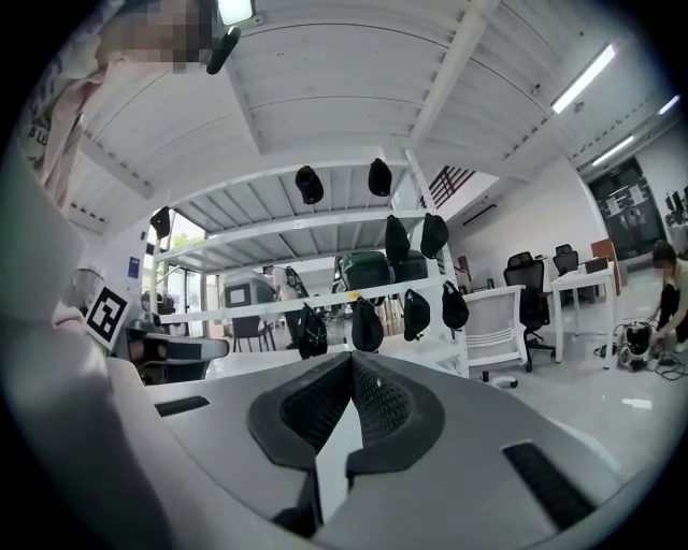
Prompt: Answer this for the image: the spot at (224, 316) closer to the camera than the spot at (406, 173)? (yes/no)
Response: Yes

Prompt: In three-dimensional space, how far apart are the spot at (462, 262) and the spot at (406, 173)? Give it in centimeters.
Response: 364.7 centimetres

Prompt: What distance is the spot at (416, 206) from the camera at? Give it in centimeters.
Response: 112.3 centimetres

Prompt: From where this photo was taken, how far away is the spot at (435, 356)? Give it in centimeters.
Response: 76.7 centimetres

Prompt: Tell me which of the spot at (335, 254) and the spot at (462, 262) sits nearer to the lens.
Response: The spot at (335, 254)

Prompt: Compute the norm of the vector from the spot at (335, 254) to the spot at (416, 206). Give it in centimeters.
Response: 78.5 centimetres

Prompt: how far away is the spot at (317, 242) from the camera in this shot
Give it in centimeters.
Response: 118.0 centimetres

